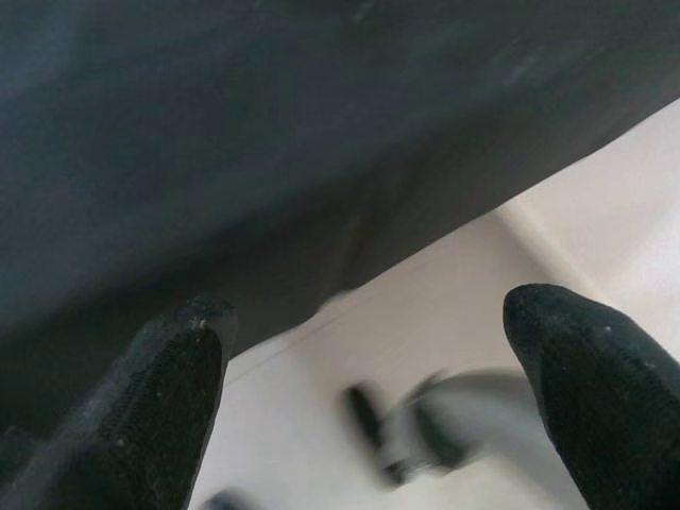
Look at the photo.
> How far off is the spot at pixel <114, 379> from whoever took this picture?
0.065 m
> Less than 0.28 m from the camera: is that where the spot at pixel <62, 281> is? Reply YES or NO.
YES
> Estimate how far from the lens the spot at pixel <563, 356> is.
0.077 m
